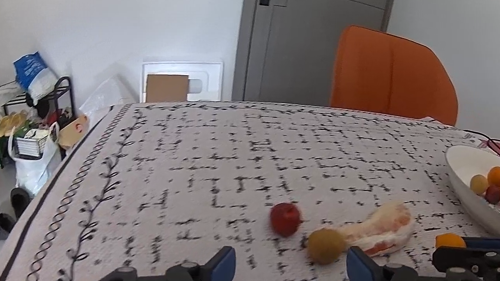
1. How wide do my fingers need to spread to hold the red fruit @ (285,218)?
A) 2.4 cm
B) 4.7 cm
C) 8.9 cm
A
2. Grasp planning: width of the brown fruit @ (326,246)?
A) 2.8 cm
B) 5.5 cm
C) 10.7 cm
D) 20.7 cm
A
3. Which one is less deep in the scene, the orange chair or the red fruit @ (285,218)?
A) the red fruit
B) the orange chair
A
